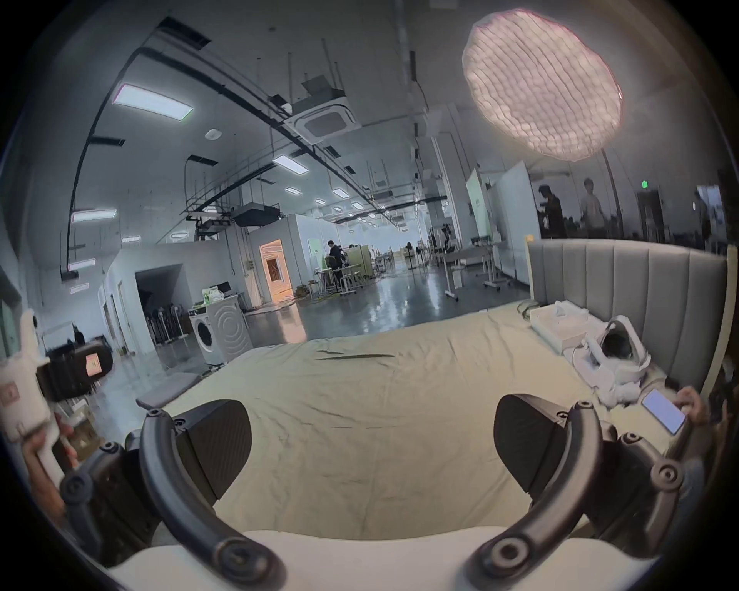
The scene depth at the spot at (504, 309) is 1.07m.
Of the pair the spot at (430, 210) and the spot at (401, 121), the one farther out is the spot at (430, 210).
The distance from the camera to the spot at (296, 326) is 3.92m.
The spot at (431, 180) and the spot at (411, 299) differ in depth, and the closer of them is the spot at (411, 299).
Straight-line distance, the spot at (411, 299) to the spot at (296, 326): 2.17m.
The distance from the camera to the spot at (324, 303) is 5.47m.
